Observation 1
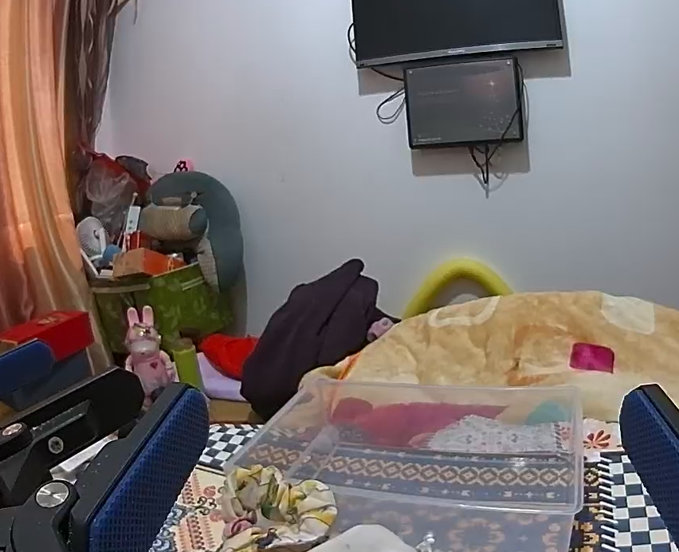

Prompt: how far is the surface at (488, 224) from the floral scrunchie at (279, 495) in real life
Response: My estimate is 1.52 m.

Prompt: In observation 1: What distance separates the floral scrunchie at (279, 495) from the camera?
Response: Maybe 0.31 m.

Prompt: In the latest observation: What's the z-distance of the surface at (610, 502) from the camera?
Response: 0.32 m.

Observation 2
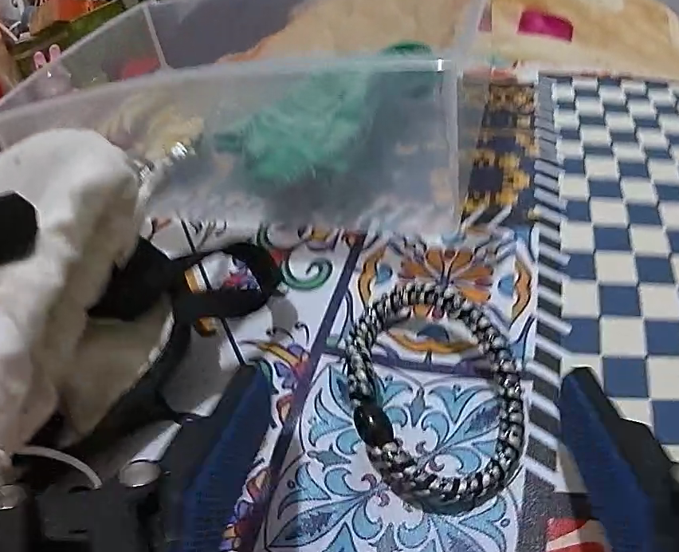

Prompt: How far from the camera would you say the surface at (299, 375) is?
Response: The surface at (299, 375) sits about 0.15 m away.

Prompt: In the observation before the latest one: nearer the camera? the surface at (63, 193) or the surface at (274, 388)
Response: The nearer one is the surface at (274, 388).

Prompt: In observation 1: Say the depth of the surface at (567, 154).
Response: Close to 1.51 m.

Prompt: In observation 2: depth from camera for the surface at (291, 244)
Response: 0.20 m.

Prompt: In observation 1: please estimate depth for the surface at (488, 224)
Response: Depth: 1.68 m.

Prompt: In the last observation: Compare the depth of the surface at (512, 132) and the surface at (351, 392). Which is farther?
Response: It would be the surface at (512, 132).

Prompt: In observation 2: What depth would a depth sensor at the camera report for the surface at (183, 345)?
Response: Somewhere near 0.14 m.

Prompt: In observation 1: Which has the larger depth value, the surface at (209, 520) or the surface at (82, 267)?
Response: The surface at (82, 267), it's more distant.

